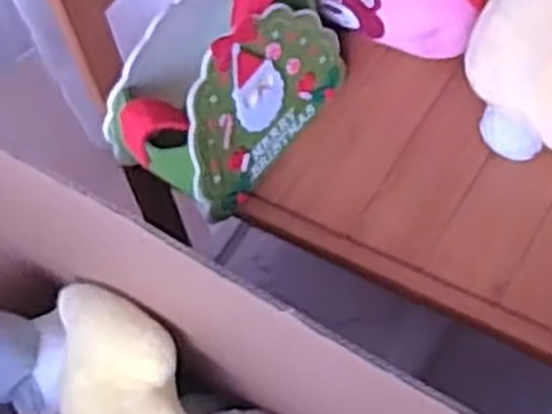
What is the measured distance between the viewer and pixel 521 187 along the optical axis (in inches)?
24.52

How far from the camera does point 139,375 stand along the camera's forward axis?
0.745 meters

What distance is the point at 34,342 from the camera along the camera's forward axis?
2.712ft

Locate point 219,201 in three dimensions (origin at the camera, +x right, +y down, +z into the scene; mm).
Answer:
(-37, -3, 621)

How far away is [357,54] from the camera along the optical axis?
0.709m

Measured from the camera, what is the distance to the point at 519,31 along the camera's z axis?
588 mm

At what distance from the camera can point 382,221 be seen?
0.632 meters

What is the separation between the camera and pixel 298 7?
64.5cm

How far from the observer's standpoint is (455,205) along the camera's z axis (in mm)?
628

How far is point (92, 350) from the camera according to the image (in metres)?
0.760
